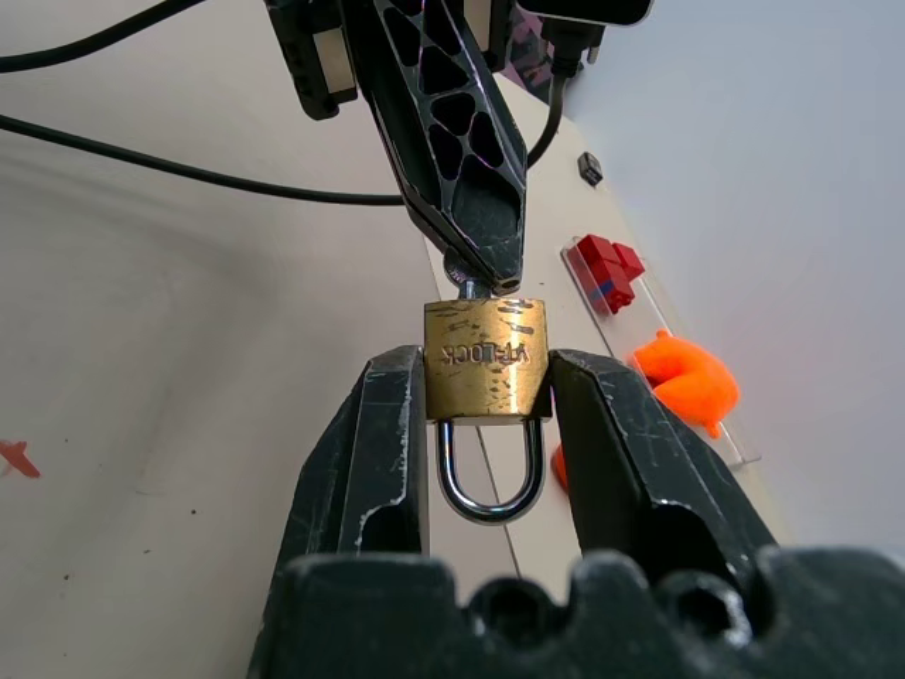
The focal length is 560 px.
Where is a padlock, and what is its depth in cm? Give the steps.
Location: (485, 345)
Endpoints: (483, 299), (494, 524)
Size in pixels = √((494 - 483)² + (524 - 299)²) = 225 px
True size ≈ 4.3 cm
Distance from the camera = focal length × true size / size in pixels = 560 × 4.3 / 225 = 10.7 cm
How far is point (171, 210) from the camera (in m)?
0.268
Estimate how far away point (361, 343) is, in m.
0.306
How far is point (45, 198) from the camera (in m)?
0.229
